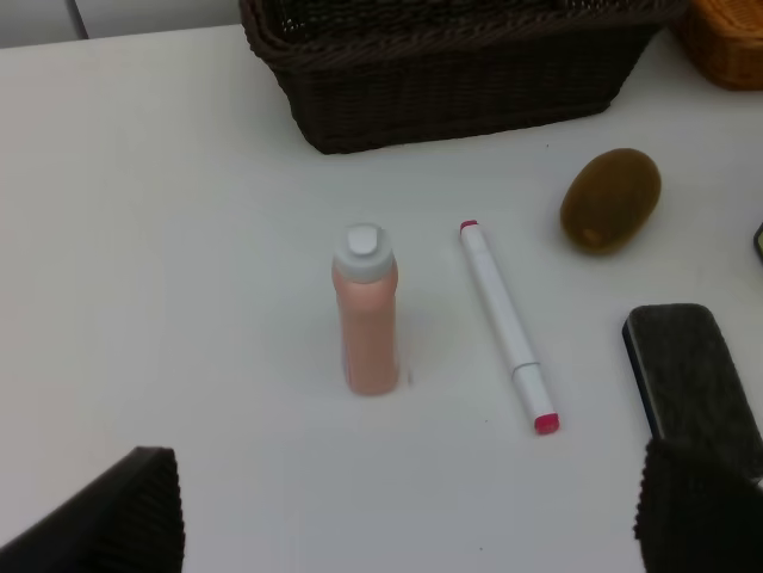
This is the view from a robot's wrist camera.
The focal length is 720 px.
Q: Is it wrong to say that the brown kiwi sits right of the pink bottle at (364, 271) from the camera's point of view?
A: No
Q: If air were blown at the brown kiwi from the photo's middle outward, which way would the brown kiwi be pushed, right or left?
A: Right
